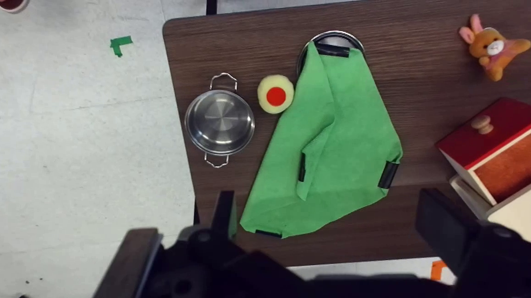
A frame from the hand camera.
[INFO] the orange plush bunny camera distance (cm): 46.1
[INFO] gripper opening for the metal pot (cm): 10.1
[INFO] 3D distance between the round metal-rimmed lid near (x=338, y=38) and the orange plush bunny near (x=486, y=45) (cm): 20.1
